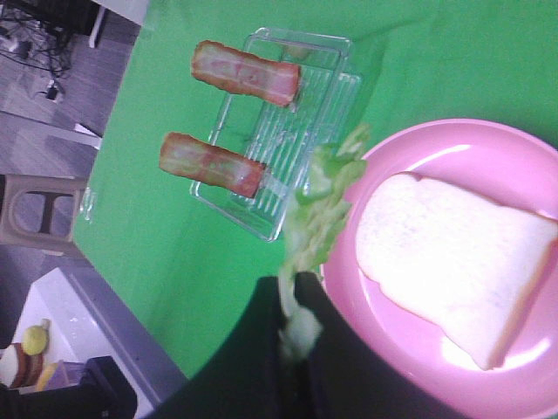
In terms of distance to the camera, between pixel 267,293 and pixel 468,79 the larger belongs to pixel 468,79.
Measured from the camera, pixel 421,223 is 333 millimeters away.
Relative to the camera, pixel 179,222 sits at a depth of 570 millimeters.
Measured in 3D, the distance from pixel 536,291 to pixel 468,79 is 173 millimeters.
